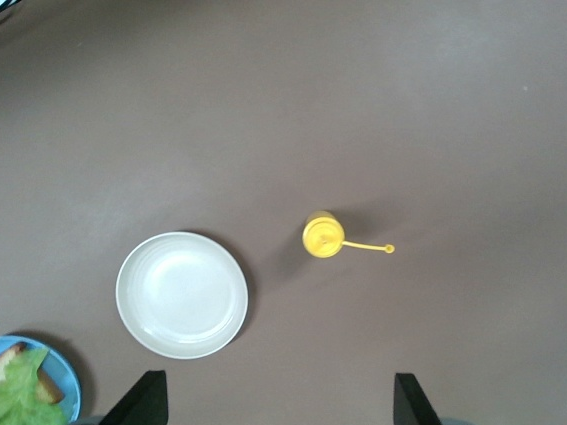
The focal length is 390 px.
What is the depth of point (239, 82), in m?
0.56
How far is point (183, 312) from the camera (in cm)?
60.2
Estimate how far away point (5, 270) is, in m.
0.60
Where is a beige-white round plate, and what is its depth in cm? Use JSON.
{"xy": [182, 289], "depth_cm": 59.7}
